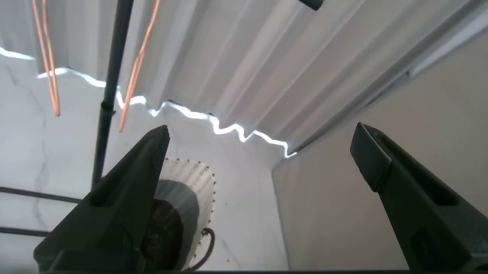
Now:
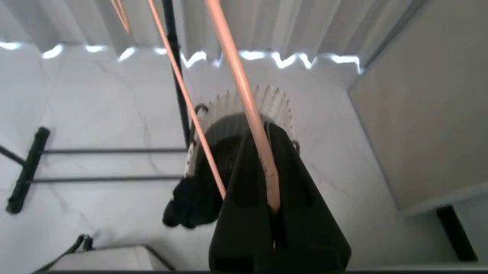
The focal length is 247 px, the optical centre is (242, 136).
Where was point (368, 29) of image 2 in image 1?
[299, 122]
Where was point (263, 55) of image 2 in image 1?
[203, 117]
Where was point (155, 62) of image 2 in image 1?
[85, 93]
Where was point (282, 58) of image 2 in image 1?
[220, 127]
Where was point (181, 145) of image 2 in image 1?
[84, 195]
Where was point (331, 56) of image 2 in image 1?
[264, 136]
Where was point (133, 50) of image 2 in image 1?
[62, 71]
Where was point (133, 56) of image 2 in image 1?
[60, 78]
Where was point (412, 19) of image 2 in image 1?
[332, 129]
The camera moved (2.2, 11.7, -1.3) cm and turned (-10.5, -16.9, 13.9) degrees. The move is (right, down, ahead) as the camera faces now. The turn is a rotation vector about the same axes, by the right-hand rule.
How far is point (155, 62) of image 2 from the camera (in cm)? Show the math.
Match in image 1: (85, 93)
Lens distortion: small
With the camera's turn undone = (85, 93) rotated by (10.5, 16.9, -13.9) degrees = (160, 81)
Parallax in y = 81 - 62 = 19 px
Pixels from centre = 81 - 136 = -55 px
Depth = (focal length × move down - pixels from centre × move ahead) / parallax = (247 × 11.7 - (-55) × (-1.3)) / 19 = (2889.9 - 71.5) / 19 = 2818.4 / 19 = 148.3 cm
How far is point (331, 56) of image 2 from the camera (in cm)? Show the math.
Match in image 1: (264, 136)
Lens distortion: small
With the camera's turn undone = (264, 136) rotated by (10.5, 16.9, -13.9) degrees = (336, 73)
Parallax in y = 73 - 56 = 17 px
Pixels from centre = 73 - 136 = -63 px
Depth = (focal length × move down - pixels from centre × move ahead) / parallax = (247 × 11.7 - (-63) × (-1.3)) / 17 = (2889.9 - 81.9) / 17 = 2808 / 17 = 165.2 cm
